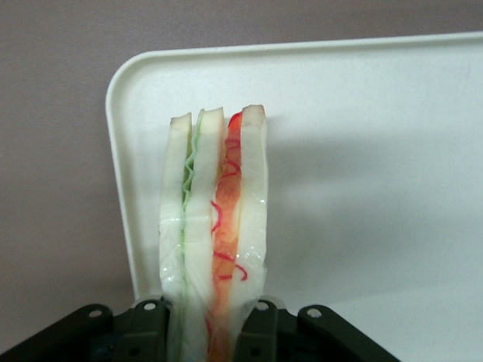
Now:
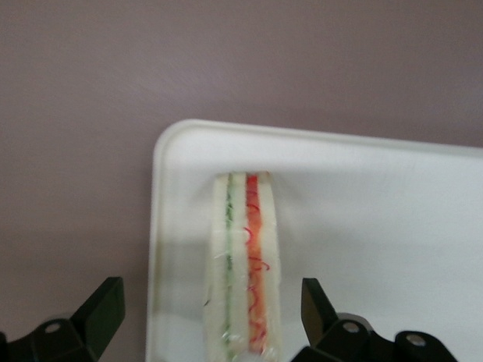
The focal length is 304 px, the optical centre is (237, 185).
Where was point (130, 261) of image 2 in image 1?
[104, 256]
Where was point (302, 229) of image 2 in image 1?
[320, 183]
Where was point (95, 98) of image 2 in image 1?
[11, 44]
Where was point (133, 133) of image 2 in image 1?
[73, 86]
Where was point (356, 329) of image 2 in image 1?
on the gripper
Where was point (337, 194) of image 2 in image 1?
[362, 128]
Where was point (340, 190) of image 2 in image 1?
[366, 122]
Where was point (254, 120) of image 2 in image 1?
[232, 40]
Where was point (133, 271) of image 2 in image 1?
[110, 267]
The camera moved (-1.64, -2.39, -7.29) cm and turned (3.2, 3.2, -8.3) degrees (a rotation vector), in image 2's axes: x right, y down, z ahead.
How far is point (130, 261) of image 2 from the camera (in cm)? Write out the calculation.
Same point in image 1: (104, 256)
Lens distortion: small
With the camera's turn undone = (104, 256) rotated by (-3.2, -3.2, 8.3) degrees = (71, 254)
Shift in x = 71 - 130 = -59 px
Pixels from centre = 71 - 237 = -166 px
Depth = (focal length * move right - pixels from centre * move ahead) / shift = (304 * (-1.64) - (-166) * (-7.29)) / (-59) = (-498.56 - 1210.14) / (-59) = -1708.7 / (-59) = 29.0 cm
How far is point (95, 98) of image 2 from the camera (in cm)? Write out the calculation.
Same point in image 1: (11, 44)
Lens distortion: small
With the camera's turn undone = (11, 44) rotated by (-3.2, -3.2, 8.3) degrees = (13, 26)
Shift in x = 13 - 95 = -82 px
Pixels from centre = 13 - 237 = -224 px
Depth = (focal length * move right - pixels from centre * move ahead) / shift = (304 * (-1.64) - (-224) * (-7.29)) / (-82) = (-498.56 - 1632.96) / (-82) = -2131.52 / (-82) = 26.0 cm
